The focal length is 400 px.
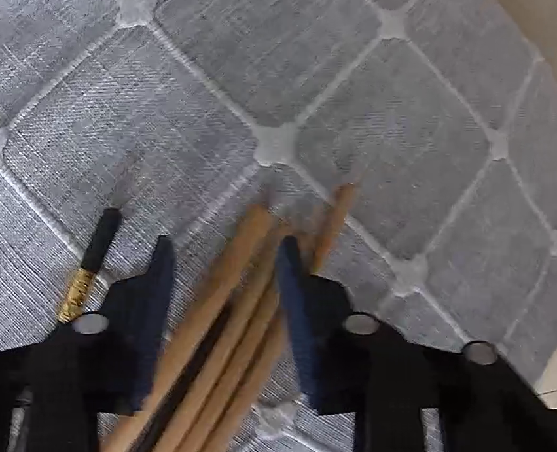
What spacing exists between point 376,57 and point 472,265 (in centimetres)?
9.6

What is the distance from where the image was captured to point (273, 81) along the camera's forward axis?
0.135 meters

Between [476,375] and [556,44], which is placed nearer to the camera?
[476,375]

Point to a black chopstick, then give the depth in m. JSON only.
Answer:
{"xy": [92, 266], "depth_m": 0.120}

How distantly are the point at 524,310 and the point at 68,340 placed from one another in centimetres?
19.2

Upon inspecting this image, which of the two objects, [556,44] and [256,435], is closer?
[256,435]

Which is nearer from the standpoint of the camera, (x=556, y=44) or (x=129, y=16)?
(x=129, y=16)

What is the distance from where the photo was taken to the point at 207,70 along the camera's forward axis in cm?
12.9

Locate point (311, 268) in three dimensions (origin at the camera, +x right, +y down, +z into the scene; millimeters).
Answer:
(11, 15, 140)

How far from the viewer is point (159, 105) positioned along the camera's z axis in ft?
0.412

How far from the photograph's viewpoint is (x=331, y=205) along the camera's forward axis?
0.141 metres

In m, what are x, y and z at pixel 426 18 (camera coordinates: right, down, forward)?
(0.068, -0.087, 0.152)

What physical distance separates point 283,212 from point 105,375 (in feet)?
0.268

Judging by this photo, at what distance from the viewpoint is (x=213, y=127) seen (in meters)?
0.130

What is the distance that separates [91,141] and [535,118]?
20.2 cm

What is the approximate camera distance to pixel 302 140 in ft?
0.453

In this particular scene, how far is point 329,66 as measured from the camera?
140mm

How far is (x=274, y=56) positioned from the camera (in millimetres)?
135
